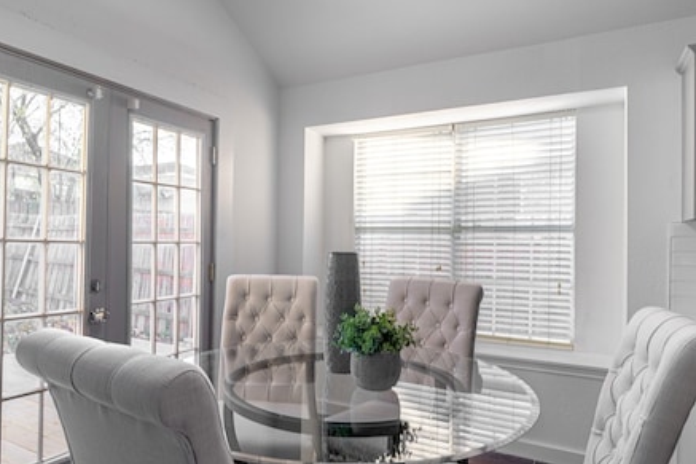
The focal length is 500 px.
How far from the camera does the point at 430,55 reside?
3322mm

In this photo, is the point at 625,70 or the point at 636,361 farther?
the point at 625,70

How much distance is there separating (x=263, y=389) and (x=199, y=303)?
148cm

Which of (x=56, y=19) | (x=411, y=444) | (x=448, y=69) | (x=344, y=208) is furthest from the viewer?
(x=344, y=208)

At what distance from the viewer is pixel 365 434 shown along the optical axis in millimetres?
1389

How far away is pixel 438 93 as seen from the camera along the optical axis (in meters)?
3.35

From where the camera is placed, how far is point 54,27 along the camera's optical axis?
2.23 meters

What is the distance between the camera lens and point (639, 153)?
9.24 feet

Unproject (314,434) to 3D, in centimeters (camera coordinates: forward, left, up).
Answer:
(138, 10, -57)

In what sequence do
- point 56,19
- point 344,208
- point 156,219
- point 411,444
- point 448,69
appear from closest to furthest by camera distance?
point 411,444, point 56,19, point 156,219, point 448,69, point 344,208

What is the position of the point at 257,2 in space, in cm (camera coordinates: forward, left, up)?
(322, 60, 149)

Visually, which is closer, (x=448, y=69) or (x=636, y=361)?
(x=636, y=361)

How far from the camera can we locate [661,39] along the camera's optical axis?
2.80m

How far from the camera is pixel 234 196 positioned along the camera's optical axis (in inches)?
134

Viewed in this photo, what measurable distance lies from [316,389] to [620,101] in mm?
2596

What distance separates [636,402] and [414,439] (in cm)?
55

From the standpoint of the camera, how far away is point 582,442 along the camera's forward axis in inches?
114

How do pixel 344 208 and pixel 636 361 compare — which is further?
pixel 344 208

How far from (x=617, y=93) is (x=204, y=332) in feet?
9.36

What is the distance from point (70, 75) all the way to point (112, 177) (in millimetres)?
520

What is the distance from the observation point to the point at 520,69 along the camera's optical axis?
10.3ft

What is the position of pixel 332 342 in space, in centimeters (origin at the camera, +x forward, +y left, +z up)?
(200, 7, -45)

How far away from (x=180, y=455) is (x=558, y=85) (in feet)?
9.74
